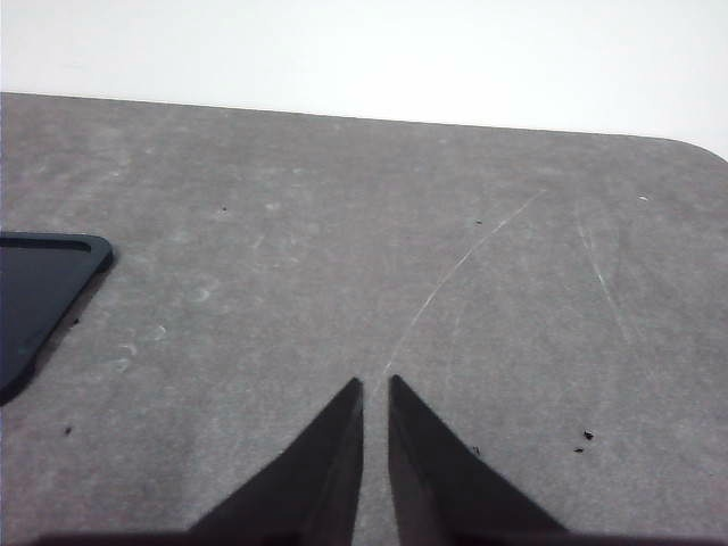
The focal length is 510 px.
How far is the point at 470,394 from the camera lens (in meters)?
0.285

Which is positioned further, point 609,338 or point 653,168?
point 653,168

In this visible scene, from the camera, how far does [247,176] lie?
500 millimetres

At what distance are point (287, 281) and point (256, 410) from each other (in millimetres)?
116

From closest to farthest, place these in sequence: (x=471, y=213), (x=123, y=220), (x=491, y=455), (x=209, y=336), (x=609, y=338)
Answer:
(x=491, y=455) < (x=209, y=336) < (x=609, y=338) < (x=123, y=220) < (x=471, y=213)

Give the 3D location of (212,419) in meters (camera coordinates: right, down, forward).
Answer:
(-0.080, 0.073, 0.256)

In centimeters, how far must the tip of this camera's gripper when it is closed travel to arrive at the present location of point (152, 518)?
14.6

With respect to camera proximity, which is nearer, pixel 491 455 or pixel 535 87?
pixel 491 455

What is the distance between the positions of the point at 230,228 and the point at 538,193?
1.011ft

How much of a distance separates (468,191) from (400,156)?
0.104 meters

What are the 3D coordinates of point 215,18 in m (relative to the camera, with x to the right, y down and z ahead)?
(-0.185, -0.297, 0.606)

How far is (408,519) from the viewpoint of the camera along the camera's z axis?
0.314 feet

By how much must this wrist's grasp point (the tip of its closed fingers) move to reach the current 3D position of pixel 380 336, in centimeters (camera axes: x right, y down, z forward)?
(0.4, 1.1, 19.6)

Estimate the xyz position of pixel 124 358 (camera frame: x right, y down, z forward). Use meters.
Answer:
(-0.137, 0.048, 0.285)

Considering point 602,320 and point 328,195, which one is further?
point 328,195

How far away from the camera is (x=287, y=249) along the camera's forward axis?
0.395 m

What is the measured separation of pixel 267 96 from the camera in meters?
0.659

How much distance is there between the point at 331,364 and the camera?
0.295 m

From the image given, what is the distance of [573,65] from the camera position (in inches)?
25.62

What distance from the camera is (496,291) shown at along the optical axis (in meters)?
0.370

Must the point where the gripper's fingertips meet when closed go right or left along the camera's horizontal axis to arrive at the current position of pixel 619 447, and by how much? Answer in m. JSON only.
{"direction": "right", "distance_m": 0.124}

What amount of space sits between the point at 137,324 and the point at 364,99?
458 mm

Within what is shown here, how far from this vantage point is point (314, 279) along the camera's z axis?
1.198 feet

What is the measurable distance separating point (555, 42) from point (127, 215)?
53.2 centimetres

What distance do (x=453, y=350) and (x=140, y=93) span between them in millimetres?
554

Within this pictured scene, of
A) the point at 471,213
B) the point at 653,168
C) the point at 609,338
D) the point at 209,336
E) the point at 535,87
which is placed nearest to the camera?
the point at 209,336

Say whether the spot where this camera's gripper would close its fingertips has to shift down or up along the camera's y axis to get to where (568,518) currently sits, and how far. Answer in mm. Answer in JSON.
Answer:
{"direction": "down", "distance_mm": 79}
